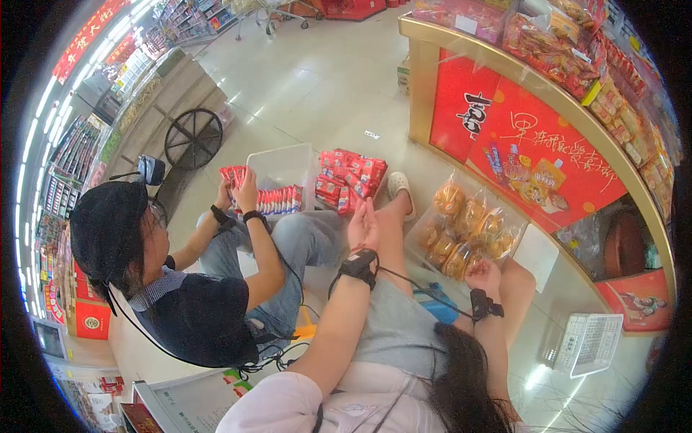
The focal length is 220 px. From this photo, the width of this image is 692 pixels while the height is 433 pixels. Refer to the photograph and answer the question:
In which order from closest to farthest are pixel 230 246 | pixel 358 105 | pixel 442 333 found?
pixel 442 333 → pixel 230 246 → pixel 358 105

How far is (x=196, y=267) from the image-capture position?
2.102 ft

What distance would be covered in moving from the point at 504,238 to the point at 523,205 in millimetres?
546

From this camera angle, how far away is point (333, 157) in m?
1.029

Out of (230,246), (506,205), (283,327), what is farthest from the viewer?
(506,205)

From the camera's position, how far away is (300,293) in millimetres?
634

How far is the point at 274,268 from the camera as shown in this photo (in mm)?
561

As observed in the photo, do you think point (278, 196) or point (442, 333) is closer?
point (442, 333)

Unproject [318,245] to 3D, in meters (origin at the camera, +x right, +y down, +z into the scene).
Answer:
(-0.107, 0.091, 0.686)

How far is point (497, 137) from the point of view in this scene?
27.04 inches

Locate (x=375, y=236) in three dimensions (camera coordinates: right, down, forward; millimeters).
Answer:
(54, 46, 513)

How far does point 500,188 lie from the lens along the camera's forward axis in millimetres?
926

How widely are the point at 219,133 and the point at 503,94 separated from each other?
1763 millimetres

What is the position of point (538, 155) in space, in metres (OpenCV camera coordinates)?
(0.692, -0.226, 0.579)

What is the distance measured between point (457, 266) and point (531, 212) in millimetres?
642

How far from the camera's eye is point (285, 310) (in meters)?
0.605

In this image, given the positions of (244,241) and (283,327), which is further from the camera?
(244,241)

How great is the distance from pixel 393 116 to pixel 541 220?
1034 mm

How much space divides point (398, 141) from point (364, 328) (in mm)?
1062

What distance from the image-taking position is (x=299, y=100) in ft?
4.676

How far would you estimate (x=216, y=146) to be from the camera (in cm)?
144.6

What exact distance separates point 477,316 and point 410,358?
154 millimetres

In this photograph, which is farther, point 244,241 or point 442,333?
point 244,241
